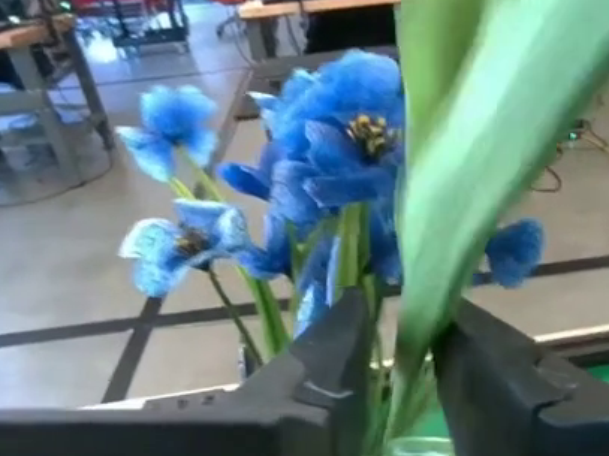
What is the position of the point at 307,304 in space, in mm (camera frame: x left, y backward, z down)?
(-1, -129, 20)

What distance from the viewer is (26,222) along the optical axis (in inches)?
102.07

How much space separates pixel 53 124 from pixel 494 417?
3.081m

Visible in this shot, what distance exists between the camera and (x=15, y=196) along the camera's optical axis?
112.08 inches

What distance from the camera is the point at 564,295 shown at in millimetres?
1565

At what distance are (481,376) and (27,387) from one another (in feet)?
6.029

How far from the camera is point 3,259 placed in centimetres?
230.3

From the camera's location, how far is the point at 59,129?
2780 mm

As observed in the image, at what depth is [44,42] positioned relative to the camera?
2.726 m

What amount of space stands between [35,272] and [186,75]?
2.655 metres

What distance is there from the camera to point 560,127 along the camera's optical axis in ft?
0.216

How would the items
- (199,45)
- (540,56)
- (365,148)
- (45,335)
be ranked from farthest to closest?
(199,45)
(45,335)
(365,148)
(540,56)

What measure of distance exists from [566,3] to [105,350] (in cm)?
183.0

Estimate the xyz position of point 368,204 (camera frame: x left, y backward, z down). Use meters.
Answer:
(-0.016, -0.119, -0.006)

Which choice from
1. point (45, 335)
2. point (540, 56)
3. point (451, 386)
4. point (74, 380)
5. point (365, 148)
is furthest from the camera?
point (45, 335)

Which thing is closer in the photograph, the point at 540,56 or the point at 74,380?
the point at 540,56

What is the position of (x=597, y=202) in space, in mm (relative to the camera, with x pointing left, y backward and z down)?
(-1284, -1987, -111)

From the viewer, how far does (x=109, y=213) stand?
100.41 inches

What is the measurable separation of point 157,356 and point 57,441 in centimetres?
170.8

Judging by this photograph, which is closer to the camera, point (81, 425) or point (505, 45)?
point (81, 425)

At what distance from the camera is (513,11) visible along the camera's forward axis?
6.7 cm

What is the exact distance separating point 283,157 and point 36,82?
9.676 ft

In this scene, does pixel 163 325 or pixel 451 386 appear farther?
pixel 163 325
